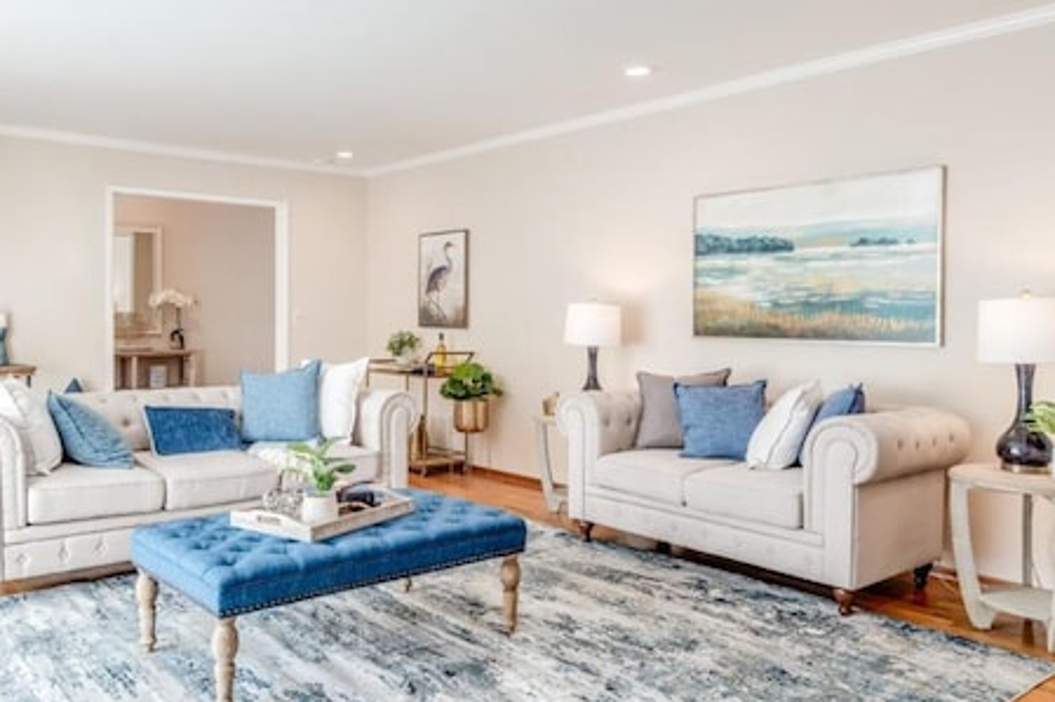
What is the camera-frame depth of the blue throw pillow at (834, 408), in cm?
397.0
